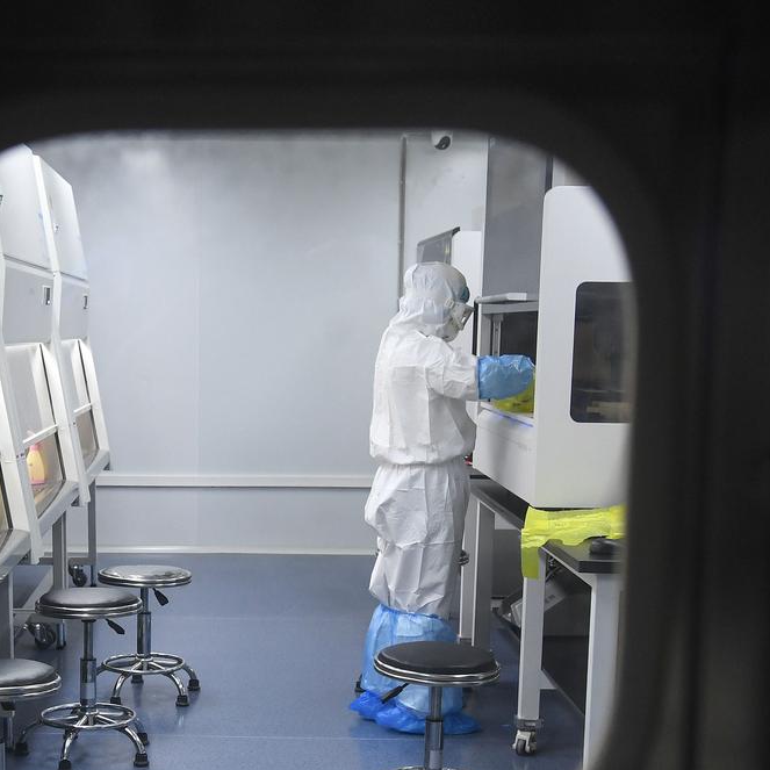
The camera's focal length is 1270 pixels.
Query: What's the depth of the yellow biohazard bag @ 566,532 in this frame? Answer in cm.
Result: 406
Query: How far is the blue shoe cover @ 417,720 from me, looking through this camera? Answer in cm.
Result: 466
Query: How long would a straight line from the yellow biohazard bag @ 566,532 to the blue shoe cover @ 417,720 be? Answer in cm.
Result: 104
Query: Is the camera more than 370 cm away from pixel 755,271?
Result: No
